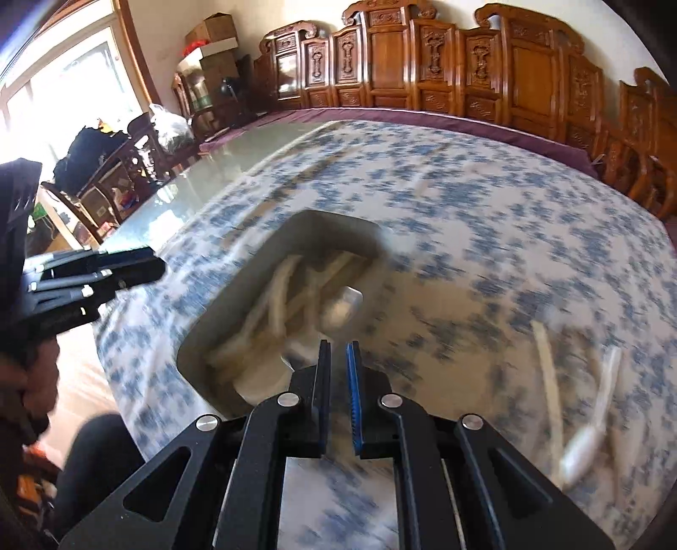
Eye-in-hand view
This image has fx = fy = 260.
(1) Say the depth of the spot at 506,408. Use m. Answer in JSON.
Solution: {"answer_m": 0.161}
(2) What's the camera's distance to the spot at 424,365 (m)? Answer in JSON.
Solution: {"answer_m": 0.203}
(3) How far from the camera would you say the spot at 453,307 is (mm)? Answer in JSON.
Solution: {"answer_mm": 231}
